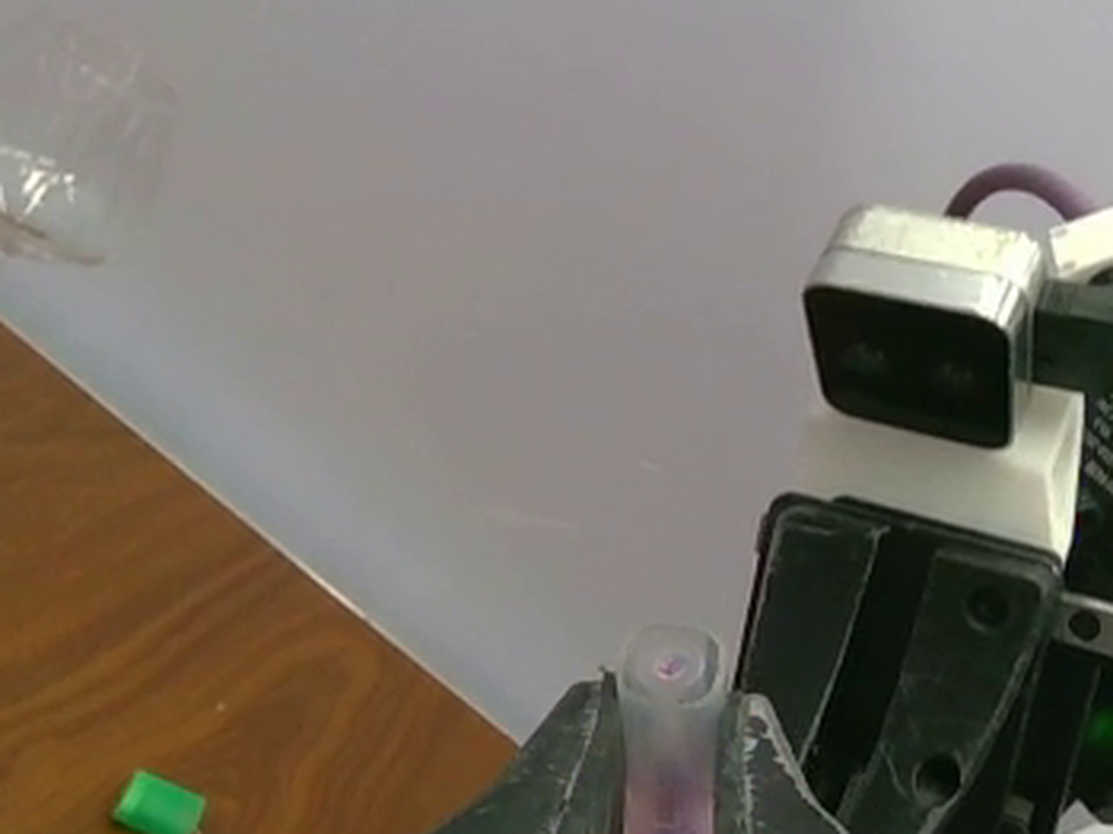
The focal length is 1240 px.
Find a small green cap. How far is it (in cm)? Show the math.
Pixel: (157, 806)
Opposite edges: (124, 793), (196, 826)
Apparent span = sqrt((196 - 124)^2 + (826 - 793)^2) = 79 px
Physical span ≈ 3.1 cm
Depth = focal length * physical span / apparent span = 1240 * 3.1 / 79 = 48.7 cm
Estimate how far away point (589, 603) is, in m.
0.783
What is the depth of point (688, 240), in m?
0.716
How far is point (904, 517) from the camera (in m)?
0.251
